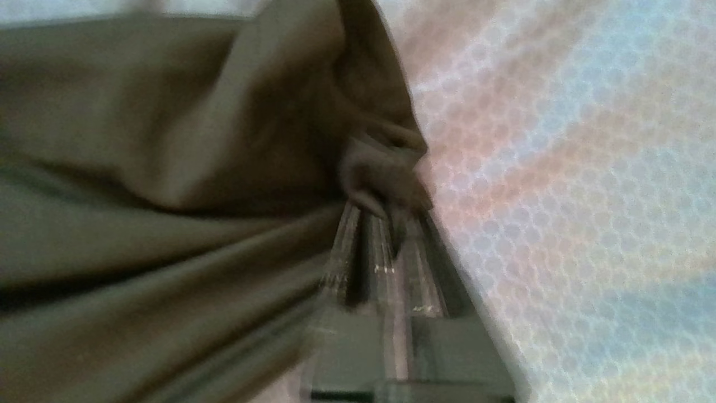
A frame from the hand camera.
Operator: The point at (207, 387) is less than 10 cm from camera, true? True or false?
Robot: false
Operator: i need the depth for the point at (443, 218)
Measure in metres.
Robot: approximately 0.140 m
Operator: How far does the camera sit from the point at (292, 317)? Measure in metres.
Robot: approximately 0.128 m
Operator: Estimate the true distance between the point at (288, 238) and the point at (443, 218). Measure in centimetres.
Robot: approximately 5.9 cm
